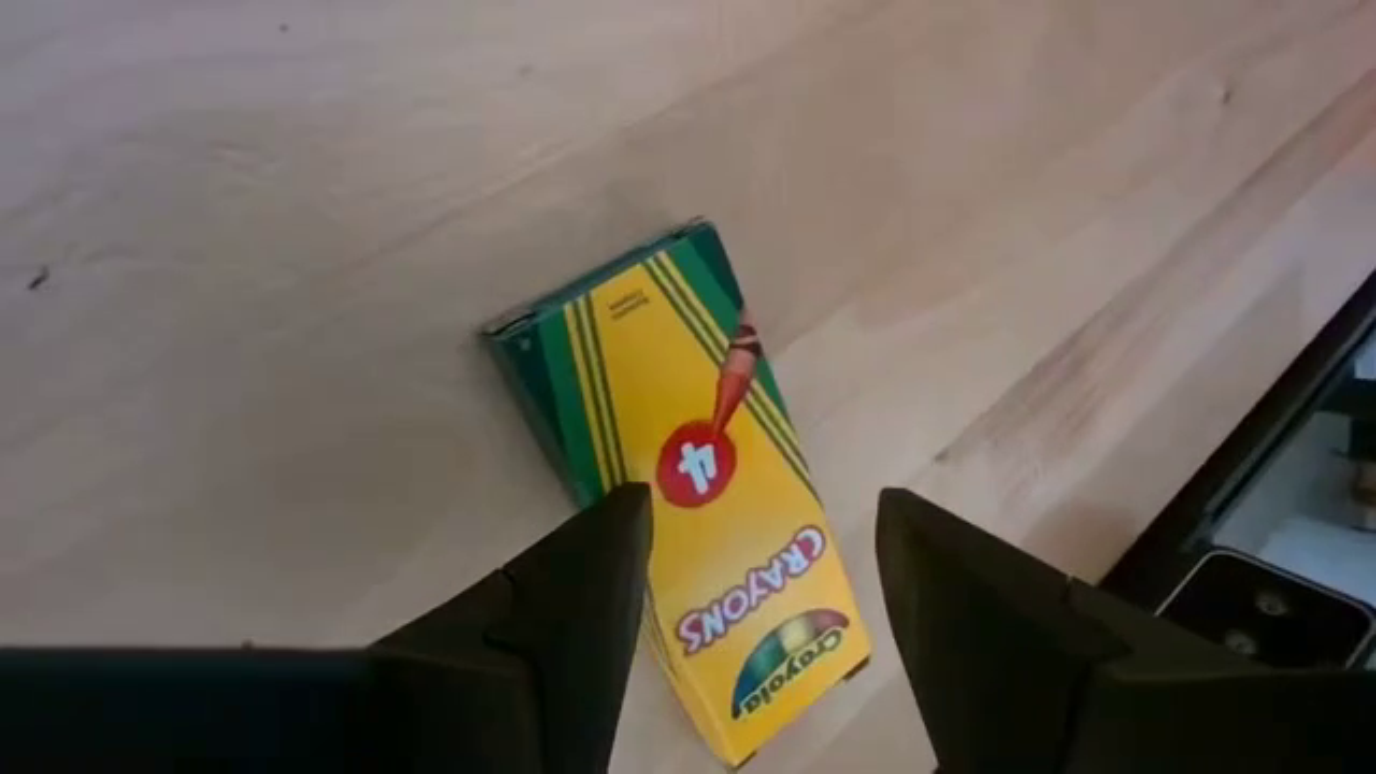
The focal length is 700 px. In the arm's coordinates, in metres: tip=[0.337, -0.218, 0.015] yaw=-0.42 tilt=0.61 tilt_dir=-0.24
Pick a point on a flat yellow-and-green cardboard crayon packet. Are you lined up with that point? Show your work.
Flat yellow-and-green cardboard crayon packet: pixel (689, 484)
Spot straight below the gripper: (710, 490)
Gap right in the picture ≈ -0.004 m
Gap up in the picture ≈ 0.002 m
Picture right, in the arm's axes = (cos(yaw), sin(yaw)) = (cos(-0.42), sin(-0.42)) = (0.913, -0.408)
Picture up, in the arm's axes = (-sin(yaw), cos(yaw)) = (0.408, 0.913)
Move = gap right × picture right + gap up × picture up = -0.004 × (0.913, -0.408) + 0.002 × (0.408, 0.913) = (-0.003, 0.003) m
Goal = tip + move = (0.337, -0.218) + (-0.003, 0.003) = (0.334, -0.215) m
Distance to move = √((-0.003)² + 0.003²) = 0.004 m
Lined up (within 0.02 m)? 0.004 < 0.02, so yes
